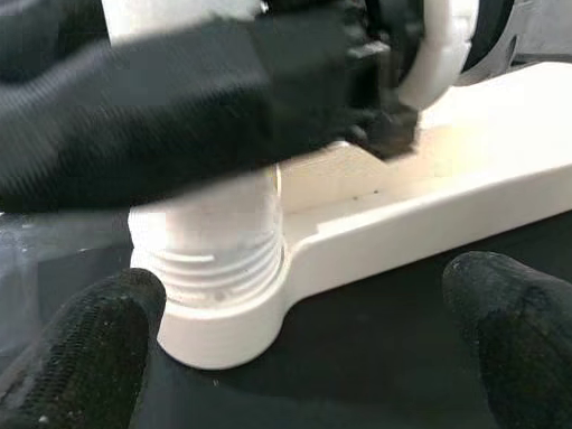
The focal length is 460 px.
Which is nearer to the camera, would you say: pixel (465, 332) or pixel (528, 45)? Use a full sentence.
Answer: The nearer to the camera, of pixel (465, 332) and pixel (528, 45), is pixel (465, 332).
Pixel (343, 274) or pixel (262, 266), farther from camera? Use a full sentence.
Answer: Comparing pixel (262, 266) and pixel (343, 274), the more distant object is pixel (343, 274).
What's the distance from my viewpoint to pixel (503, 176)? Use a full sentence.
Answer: In this image, the depth of pixel (503, 176) is roughly 19.0 cm.
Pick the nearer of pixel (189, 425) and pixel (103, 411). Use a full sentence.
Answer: Of the two, pixel (189, 425) and pixel (103, 411), the one nearest the camera is pixel (103, 411).
